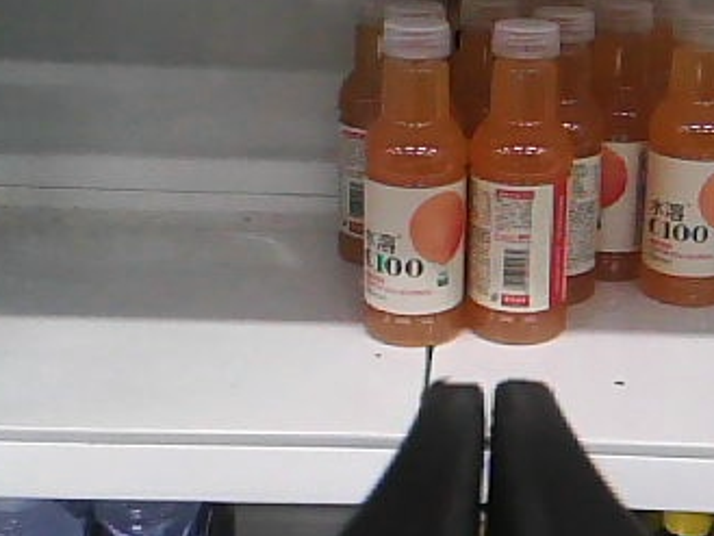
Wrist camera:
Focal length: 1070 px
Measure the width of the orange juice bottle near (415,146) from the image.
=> 5.6 cm
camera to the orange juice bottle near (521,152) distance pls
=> 63.2 cm
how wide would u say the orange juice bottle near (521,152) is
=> 5.7 cm
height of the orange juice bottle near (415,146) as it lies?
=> 18.9 cm
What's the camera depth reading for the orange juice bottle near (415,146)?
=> 62.7 cm
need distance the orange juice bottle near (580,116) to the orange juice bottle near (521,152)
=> 8.0 cm
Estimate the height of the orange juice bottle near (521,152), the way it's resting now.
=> 18.8 cm
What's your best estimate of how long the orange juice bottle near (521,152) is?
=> 19.6 cm
